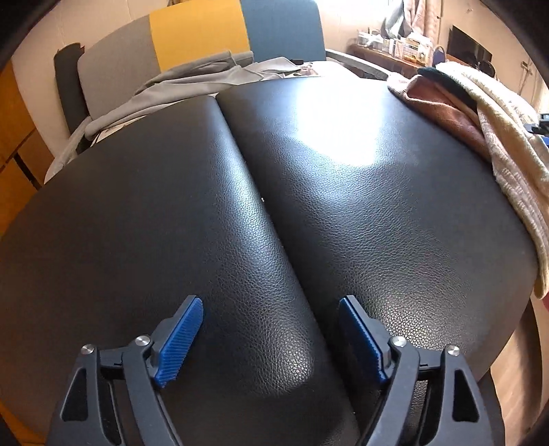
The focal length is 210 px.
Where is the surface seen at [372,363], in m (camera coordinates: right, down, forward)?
(0.045, 0.055, 0.072)

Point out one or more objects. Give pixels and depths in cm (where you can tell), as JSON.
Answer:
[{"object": "brown-pink garment", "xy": [446, 106]}, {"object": "grey garment", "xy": [178, 93], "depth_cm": 52.2}, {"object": "bare black table", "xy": [172, 206], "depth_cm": 18.6}]

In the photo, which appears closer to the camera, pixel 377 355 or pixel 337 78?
pixel 377 355

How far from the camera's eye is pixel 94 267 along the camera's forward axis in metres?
0.155

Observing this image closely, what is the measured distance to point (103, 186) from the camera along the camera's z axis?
218 millimetres

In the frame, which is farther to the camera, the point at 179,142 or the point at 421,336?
the point at 179,142

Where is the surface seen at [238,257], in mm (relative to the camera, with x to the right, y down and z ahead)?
(-24, 14, 153)

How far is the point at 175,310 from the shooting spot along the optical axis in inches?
5.18

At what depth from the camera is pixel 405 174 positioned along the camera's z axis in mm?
192

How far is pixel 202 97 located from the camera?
1.079ft

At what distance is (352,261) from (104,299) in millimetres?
210

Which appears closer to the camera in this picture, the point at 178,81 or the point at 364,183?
the point at 364,183

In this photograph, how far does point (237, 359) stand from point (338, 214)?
0.437 feet

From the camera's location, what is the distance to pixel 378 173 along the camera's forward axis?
0.631ft

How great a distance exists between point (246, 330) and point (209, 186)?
13.8cm

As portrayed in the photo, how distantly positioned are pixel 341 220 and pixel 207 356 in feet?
0.464

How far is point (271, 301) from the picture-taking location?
0.439 ft

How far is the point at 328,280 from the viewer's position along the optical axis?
0.141 metres
